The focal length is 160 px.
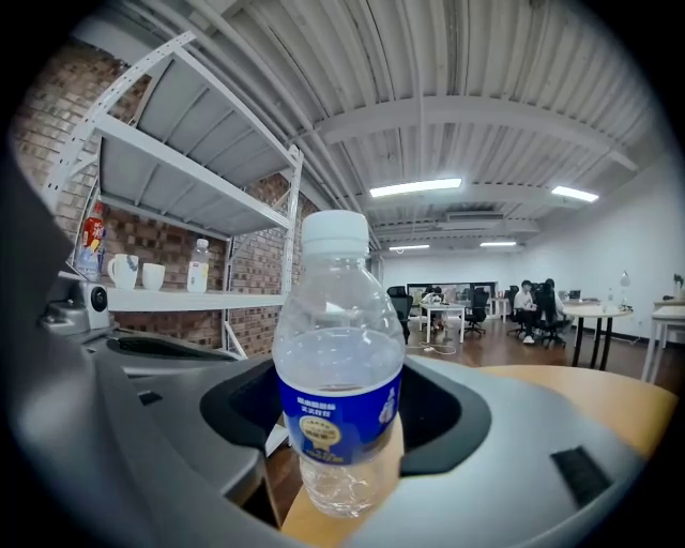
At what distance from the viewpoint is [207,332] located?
0.88m

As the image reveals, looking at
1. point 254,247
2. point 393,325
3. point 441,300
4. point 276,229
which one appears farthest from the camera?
point 441,300

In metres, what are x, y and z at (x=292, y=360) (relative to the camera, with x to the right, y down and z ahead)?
(-0.027, 0.048, 0.081)

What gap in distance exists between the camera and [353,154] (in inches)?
73.88

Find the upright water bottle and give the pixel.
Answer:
(338,364)

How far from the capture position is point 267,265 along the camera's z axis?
1.44 metres

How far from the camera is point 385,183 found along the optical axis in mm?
2451

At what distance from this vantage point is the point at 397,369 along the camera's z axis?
3.28 inches

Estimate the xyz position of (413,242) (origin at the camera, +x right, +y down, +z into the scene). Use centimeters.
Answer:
(197.1, -86.5, 417.8)

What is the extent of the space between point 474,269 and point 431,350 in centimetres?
293.9

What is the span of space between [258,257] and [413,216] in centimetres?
319.3

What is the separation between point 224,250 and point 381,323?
1296 mm

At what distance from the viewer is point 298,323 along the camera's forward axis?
8.7 cm

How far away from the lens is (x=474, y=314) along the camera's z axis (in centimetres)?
283.7

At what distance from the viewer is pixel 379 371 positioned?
0.254 ft

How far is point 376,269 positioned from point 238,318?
13.103ft

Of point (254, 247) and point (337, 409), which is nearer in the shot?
point (337, 409)

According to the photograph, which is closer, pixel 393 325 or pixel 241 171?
pixel 393 325
